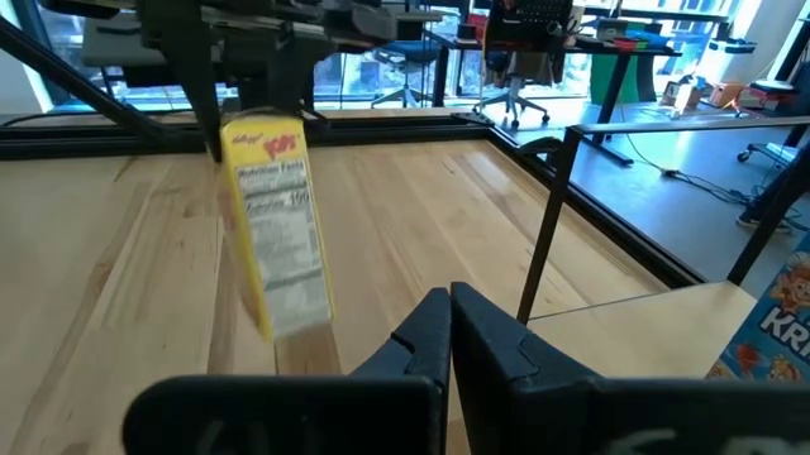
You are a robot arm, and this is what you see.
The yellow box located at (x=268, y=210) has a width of five centimetres.
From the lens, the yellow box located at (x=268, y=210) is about twenty-two centimetres away.
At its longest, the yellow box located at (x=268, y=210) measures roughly twelve centimetres.
